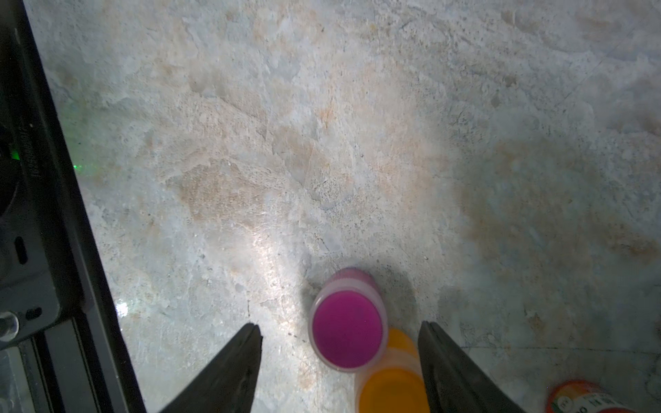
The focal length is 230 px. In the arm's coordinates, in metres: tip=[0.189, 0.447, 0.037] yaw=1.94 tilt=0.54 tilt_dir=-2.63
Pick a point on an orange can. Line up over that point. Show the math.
Orange can: at (391, 379)
Spot straight below the gripper: (337, 334)
Gap right in the picture ≈ 0.023 m
Gap up in the picture ≈ -0.016 m
Picture right, in the arm's axes = (cos(yaw), sin(yaw)) = (cos(1.94), sin(1.94)) = (-0.361, 0.933)
Picture up, in the arm's axes = (-sin(yaw), cos(yaw)) = (-0.933, -0.361)
Move = gap right * picture right + gap up * picture up = 0.023 * (-0.361, 0.933) + (-0.016) * (-0.933, -0.361) = (0.007, 0.027) m
New position = tip + move = (0.189, 0.447) + (0.007, 0.027) = (0.196, 0.474) m
Length of the move = sqrt(0.007^2 + 0.027^2) = 0.028 m
Lined up to begin with (within 0.02 m)? 0.028 >= 0.02, so no
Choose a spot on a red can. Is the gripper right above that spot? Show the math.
Red can: at (586, 396)
Spot straight below the gripper: (337, 334)
Gap right in the picture ≈ 0.113 m
Gap up in the picture ≈ -0.031 m
Picture right, in the arm's axes = (cos(yaw), sin(yaw)) = (cos(1.94), sin(1.94)) = (-0.361, 0.933)
Picture up, in the arm's axes = (-sin(yaw), cos(yaw)) = (-0.933, -0.361)
Move = gap right * picture right + gap up * picture up = 0.113 * (-0.361, 0.933) + (-0.031) * (-0.933, -0.361) = (-0.012, 0.117) m
New position = tip + move = (0.189, 0.447) + (-0.012, 0.117) = (0.177, 0.564) m
Length of the move = sqrt((-0.012)^2 + 0.117^2) = 0.118 m
Lined up (within 0.02 m)? 0.118 >= 0.02, so no
